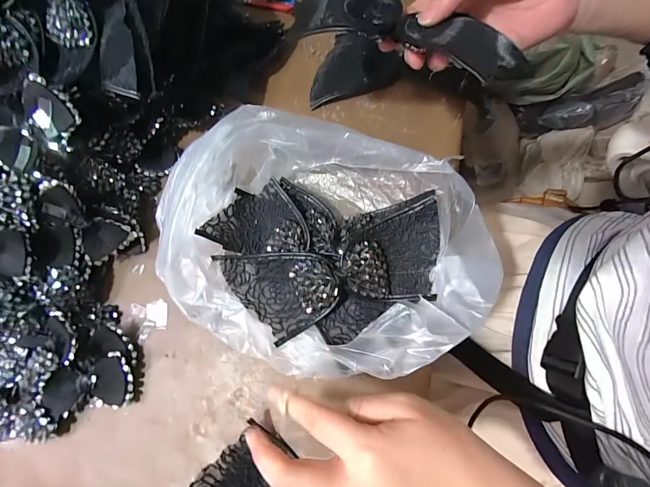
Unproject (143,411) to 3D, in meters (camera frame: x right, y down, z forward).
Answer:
(-0.185, 0.172, 0.342)

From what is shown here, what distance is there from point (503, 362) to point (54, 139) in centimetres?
52.6

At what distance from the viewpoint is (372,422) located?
212 mm

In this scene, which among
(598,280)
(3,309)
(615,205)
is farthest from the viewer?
(615,205)

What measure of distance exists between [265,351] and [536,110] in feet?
3.614

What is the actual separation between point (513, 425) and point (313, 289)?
0.917 feet

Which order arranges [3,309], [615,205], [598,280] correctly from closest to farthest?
1. [598,280]
2. [3,309]
3. [615,205]

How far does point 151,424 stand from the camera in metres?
0.338

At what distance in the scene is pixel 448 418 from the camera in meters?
0.211

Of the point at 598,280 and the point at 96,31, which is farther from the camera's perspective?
the point at 96,31

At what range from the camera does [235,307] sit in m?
0.318

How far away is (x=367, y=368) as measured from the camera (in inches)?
11.28

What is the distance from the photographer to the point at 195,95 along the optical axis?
40.5 centimetres

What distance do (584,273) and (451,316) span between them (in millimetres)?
180

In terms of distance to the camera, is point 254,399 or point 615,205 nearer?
point 254,399

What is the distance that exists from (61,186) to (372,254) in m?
0.304

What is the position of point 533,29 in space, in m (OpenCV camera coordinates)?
(0.155, -0.159, 0.248)

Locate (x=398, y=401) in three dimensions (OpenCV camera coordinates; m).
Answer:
(0.048, 0.103, 0.218)

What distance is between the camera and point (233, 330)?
1.020 feet

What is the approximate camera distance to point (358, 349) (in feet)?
0.987

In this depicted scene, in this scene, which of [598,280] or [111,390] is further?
[111,390]

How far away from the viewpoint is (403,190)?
34.6 centimetres

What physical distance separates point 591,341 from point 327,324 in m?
0.231
